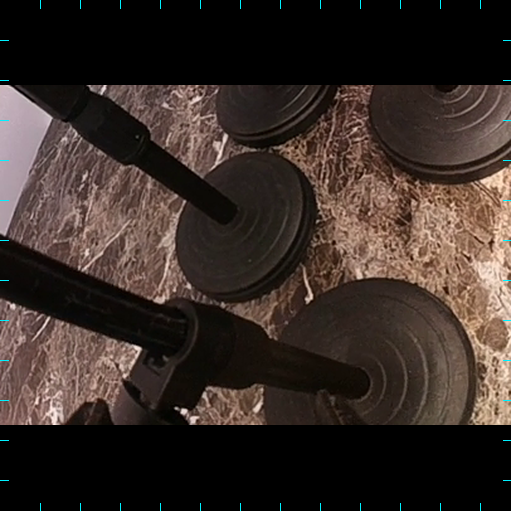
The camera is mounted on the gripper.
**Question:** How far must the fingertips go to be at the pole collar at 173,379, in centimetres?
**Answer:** 1.4 cm.

